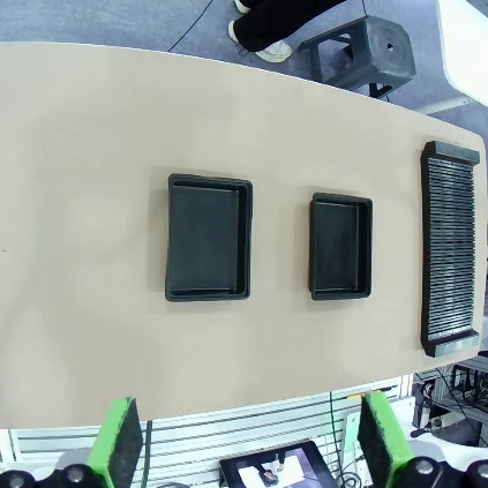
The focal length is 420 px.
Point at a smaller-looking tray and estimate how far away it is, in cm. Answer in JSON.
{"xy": [339, 265], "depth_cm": 77.2}
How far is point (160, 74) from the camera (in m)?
0.60
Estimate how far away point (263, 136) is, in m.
0.69
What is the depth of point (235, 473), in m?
0.83
